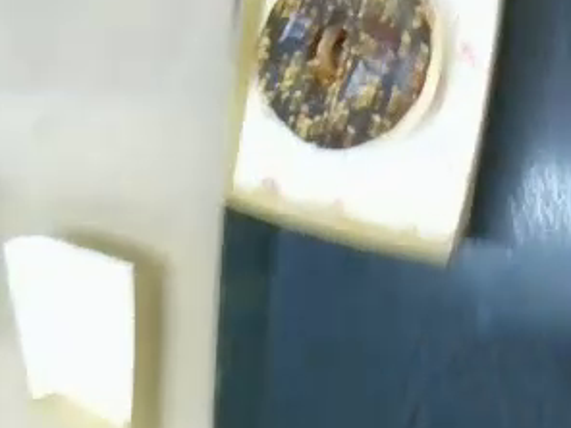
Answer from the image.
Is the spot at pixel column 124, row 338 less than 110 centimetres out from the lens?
yes
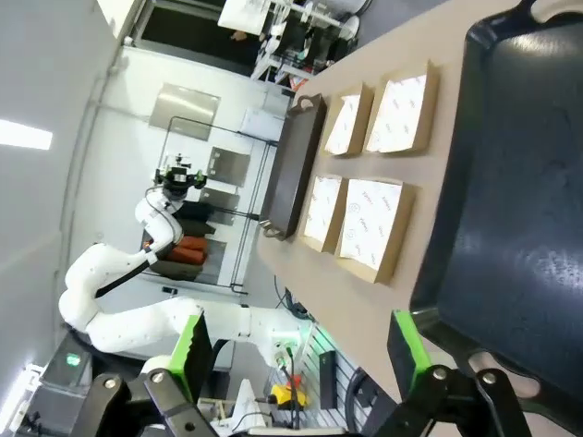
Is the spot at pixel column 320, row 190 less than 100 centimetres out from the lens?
yes
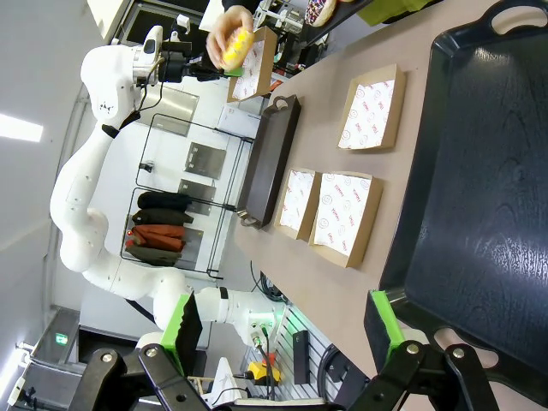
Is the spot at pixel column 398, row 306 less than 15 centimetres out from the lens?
no
